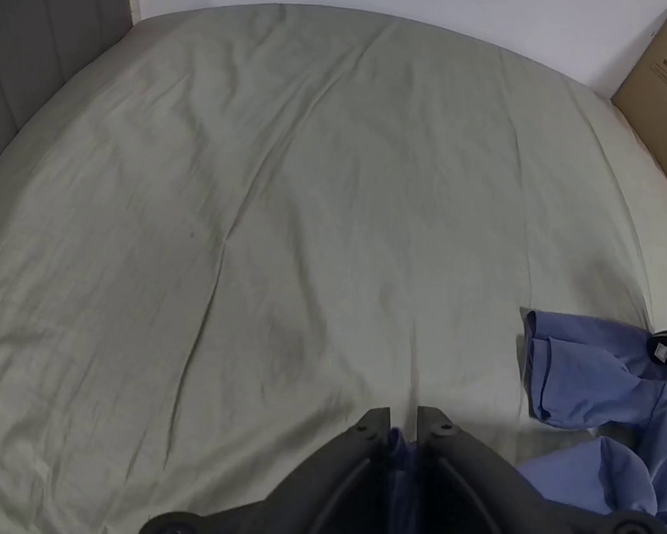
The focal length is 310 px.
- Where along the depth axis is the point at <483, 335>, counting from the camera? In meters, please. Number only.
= 0.220
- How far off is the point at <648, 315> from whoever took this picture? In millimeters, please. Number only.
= 237
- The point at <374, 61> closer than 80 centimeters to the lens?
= yes
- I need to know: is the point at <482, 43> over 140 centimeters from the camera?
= no
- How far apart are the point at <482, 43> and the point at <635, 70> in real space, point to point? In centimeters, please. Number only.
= 56.4
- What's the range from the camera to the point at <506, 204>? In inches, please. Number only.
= 11.7
